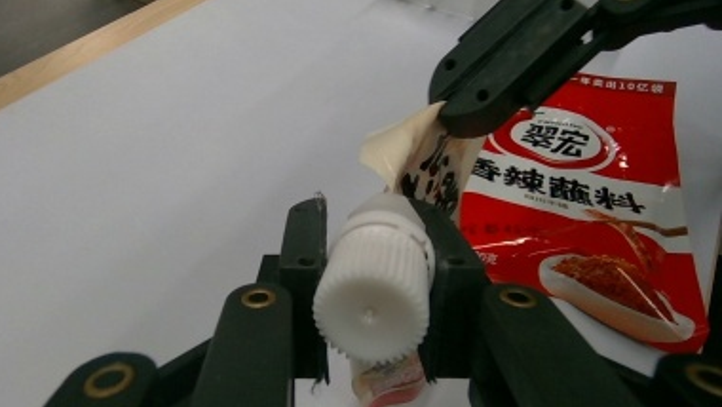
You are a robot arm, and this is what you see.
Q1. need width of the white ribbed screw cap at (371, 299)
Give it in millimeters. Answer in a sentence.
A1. The breadth of the white ribbed screw cap at (371, 299) is about 19 millimeters.

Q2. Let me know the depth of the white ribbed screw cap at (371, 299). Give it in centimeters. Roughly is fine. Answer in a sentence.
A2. Relative to the camera, the white ribbed screw cap at (371, 299) sits at a depth of 7 centimeters.

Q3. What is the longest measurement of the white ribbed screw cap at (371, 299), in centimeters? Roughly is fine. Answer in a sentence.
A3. A ruler laid along the white ribbed screw cap at (371, 299) would read about 4 centimeters.

